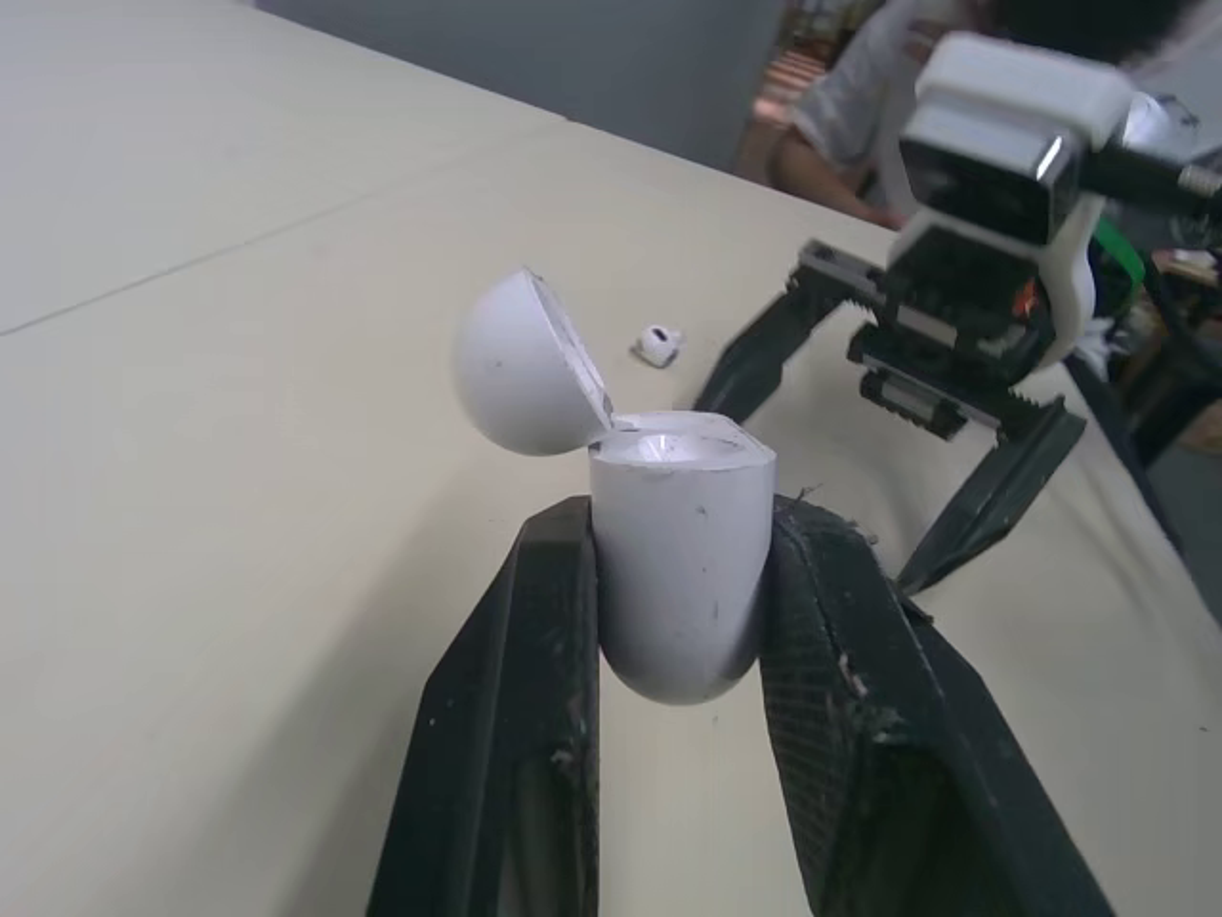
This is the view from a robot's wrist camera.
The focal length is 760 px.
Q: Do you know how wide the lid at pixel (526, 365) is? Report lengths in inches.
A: Around 0.6 inches across.
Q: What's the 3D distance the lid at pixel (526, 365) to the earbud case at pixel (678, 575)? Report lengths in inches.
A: My estimate is 1.1 inches.
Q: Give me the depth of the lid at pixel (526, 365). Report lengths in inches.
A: About 3.2 inches from the camera.
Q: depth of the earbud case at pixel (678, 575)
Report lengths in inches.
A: 3.0 inches.
